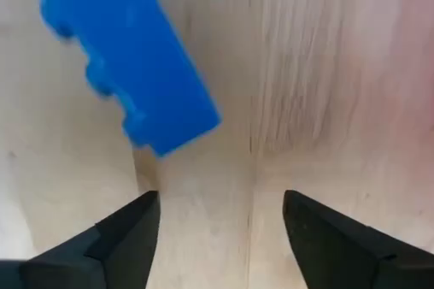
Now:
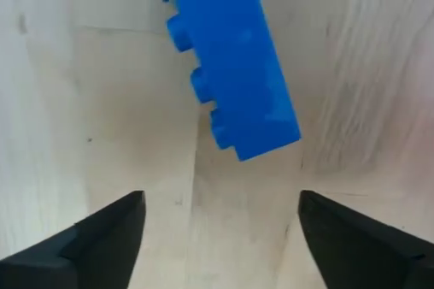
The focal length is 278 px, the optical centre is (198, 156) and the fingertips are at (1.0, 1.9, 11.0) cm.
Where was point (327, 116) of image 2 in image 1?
[267, 91]
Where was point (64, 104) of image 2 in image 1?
out of view
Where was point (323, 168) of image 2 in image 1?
[273, 147]
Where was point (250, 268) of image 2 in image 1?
[218, 263]
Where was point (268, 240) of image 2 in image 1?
[231, 232]
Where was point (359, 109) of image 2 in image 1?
[300, 78]
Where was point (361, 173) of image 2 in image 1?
[315, 149]
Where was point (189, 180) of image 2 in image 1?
[133, 181]
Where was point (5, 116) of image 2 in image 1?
out of view
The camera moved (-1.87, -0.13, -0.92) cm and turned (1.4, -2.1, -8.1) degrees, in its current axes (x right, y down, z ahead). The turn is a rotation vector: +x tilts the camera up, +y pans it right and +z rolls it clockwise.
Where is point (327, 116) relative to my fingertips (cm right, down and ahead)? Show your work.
Match in image 1: (267, 91)
Lens distortion: small
With the camera's turn undone = (267, 91) rotated by (-1.4, 2.1, 8.1) degrees = (286, 109)
Disparity in x = 286 - 327 = -41 px
Pixels from centre = 286 - 198 = 88 px
Depth = (focal length * move right - pixels from centre * move ahead) / disparity = (278 * (-1.87) - 88 * (-0.92)) / (-41) = (-519.86 - (-80.96)) / (-41) = -438.9 / (-41) = 10.7 cm
Right of the camera = (x - centre x) * depth / focal length = (327 - 198) * 10.7 / 278 = 5.0 cm
Down from the camera = (y - centre y) * depth / focal length = (116 - 156) * 10.7 / 278 = -1.5 cm
Offset = (right, down, depth) - fingertips = (5.0, -1.5, 10.7) - (1.0, 1.9, 11.0) = (4.0, -3.4, -0.3) cm
If I closed now, would that point be between the fingertips? no
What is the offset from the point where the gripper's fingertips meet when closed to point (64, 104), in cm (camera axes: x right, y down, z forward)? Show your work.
Match in image 1: out of view, so can't triangulate
Estimated depth ~ 10.5 cm
Right of the camera = (x - centre x) * depth / focal length = (64 - 198) * 10.5 / 278 = -5.1 cm
Down from the camera = (y - centre y) * depth / focal length = (104 - 156) * 10.5 / 278 = -2.0 cm
Offset = (right, down, depth) - fingertips = (-5.1, -2.0, 10.5) - (1.0, 1.9, 11.0) = (-6.1, -3.9, -0.5) cm
If I closed now, would that point be between the fingertips? no
